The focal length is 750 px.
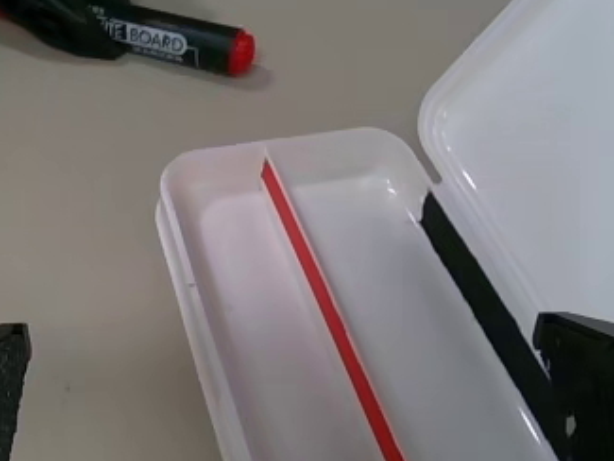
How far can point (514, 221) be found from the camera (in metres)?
0.228

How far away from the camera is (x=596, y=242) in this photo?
8.27 inches

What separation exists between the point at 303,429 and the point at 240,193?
8.6 cm

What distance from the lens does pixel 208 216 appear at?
0.243 m

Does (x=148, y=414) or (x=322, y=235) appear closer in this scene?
(x=148, y=414)

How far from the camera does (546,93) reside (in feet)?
0.748

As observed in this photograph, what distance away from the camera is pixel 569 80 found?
224 mm

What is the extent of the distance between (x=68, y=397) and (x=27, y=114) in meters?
0.124

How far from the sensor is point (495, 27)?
9.59 inches

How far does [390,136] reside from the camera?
0.256 m

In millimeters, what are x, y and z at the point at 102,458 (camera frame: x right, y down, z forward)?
(-54, 60, 191)

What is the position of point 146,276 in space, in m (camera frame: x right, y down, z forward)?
(-0.051, 0.015, 0.232)

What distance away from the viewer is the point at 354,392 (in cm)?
20.6

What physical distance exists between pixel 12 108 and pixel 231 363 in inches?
5.52

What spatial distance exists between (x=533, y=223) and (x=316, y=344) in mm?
72

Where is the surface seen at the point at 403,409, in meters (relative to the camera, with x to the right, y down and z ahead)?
(0.026, 0.050, 0.209)

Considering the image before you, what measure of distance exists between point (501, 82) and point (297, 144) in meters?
0.066

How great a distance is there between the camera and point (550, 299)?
0.216 m

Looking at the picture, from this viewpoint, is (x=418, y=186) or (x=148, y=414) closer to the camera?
(x=148, y=414)

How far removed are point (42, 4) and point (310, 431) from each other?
20.2 cm
